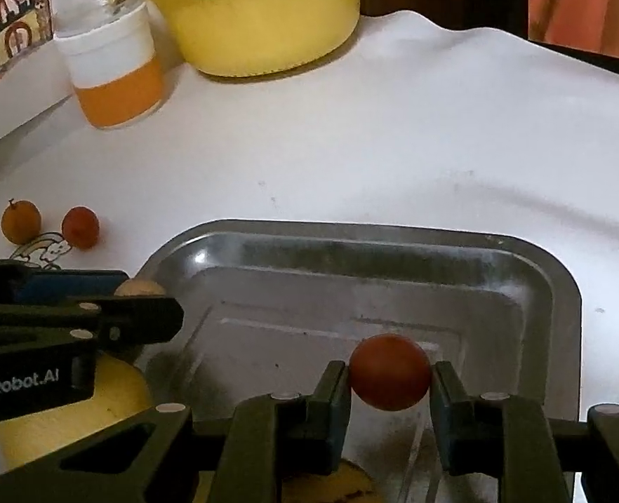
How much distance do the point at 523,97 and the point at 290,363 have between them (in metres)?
0.272

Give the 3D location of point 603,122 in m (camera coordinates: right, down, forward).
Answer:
(0.202, -0.092, 0.317)

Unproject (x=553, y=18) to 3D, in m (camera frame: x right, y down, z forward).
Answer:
(0.322, -0.322, 0.609)

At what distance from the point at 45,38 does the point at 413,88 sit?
319 mm

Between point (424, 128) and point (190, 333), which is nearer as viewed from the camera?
point (190, 333)

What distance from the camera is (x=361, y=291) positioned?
23.2cm

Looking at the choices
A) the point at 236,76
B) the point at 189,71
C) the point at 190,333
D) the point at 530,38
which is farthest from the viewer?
the point at 530,38

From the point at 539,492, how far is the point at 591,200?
0.243 meters

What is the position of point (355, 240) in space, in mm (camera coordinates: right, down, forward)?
(21, -5, 238)

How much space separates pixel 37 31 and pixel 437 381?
0.433 meters

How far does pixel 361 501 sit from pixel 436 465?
0.048 m

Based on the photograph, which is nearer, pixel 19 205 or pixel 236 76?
pixel 19 205

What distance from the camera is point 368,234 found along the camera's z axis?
0.239m

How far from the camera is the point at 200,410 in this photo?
204 millimetres

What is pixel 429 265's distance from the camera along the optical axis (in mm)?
224

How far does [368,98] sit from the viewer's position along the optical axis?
0.384 meters

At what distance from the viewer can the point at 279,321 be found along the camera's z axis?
0.755ft

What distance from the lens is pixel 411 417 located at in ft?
0.587

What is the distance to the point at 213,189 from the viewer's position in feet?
1.073

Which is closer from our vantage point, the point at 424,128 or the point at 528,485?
the point at 528,485

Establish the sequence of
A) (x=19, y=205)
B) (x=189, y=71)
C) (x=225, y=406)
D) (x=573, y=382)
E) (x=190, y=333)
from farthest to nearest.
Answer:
(x=189, y=71), (x=19, y=205), (x=190, y=333), (x=225, y=406), (x=573, y=382)

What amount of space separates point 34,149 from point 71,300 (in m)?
0.324

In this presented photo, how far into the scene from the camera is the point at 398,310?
0.219 m
